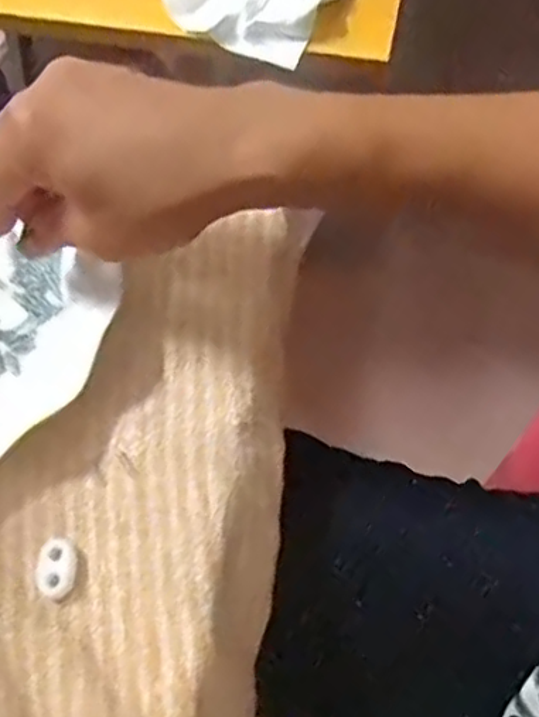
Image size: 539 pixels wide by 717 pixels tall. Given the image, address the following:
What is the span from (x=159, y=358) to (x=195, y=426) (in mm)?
39

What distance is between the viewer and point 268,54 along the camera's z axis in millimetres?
434

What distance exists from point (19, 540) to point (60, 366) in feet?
0.24

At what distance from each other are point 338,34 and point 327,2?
0.061ft

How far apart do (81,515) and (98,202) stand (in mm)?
135

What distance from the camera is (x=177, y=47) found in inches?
17.89

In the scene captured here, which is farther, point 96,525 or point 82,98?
point 96,525

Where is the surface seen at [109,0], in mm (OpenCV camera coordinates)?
(-107, -240, 523)

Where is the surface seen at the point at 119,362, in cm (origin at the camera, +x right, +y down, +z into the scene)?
(-6.8, 0.2, 36.2)

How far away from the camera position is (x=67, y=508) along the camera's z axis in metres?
0.34

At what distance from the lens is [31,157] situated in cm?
27.0

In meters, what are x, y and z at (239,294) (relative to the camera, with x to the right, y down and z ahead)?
(-0.014, -0.030, 0.370)

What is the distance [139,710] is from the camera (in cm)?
30.2

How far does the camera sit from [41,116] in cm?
26.5

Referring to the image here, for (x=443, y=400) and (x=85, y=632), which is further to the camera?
(x=443, y=400)

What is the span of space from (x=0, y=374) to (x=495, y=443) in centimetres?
69.6

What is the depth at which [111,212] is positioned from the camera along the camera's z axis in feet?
0.90

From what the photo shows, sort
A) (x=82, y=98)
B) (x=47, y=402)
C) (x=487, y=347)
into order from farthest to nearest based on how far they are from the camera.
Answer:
1. (x=487, y=347)
2. (x=47, y=402)
3. (x=82, y=98)

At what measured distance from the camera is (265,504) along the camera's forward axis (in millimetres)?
352

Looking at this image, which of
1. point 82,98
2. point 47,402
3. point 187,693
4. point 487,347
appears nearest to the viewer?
point 82,98

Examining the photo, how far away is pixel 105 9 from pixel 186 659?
1.382ft

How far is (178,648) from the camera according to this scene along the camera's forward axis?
31.2 centimetres

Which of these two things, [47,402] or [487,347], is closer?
[47,402]
